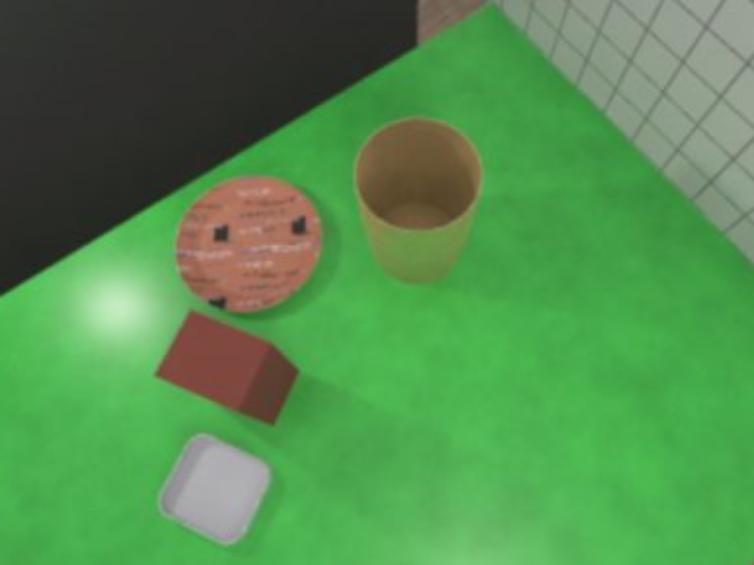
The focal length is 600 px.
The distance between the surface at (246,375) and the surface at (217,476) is 7.9 inches.
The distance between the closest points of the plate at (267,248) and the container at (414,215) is 2.5 inches.
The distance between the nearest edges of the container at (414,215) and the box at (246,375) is 6.2 inches.
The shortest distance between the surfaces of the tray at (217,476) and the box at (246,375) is 1.5 inches.
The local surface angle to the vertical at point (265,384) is 0 deg.
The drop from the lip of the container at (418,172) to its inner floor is 7.7 inches.
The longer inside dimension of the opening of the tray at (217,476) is 4.1 inches.
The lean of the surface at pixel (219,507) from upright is 90 deg.
